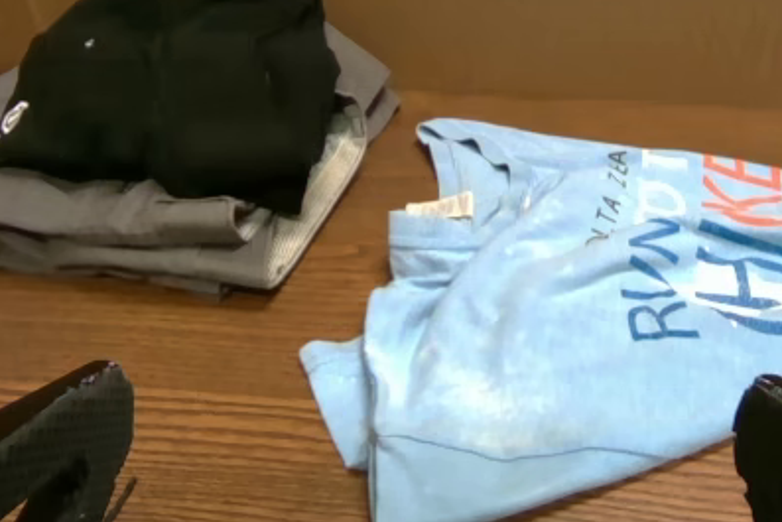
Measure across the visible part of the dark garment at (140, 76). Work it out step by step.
True size ≈ 20.2 cm
Edges: (22, 61), (331, 102)
Size in the image = √((331 − 22)² + (102 − 61)²) = 312 px
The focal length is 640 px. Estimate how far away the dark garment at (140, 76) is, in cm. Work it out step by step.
Depth = focal length × true size / size in the image = 640 × 20.2 / 312 = 41.4 cm
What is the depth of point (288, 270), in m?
0.374
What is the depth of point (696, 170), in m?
0.475
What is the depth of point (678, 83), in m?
0.598
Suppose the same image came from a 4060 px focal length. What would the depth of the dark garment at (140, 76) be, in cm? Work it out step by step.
Depth = focal length × true size / size in the image = 4060 × 20.2 / 312 = 262.9 cm
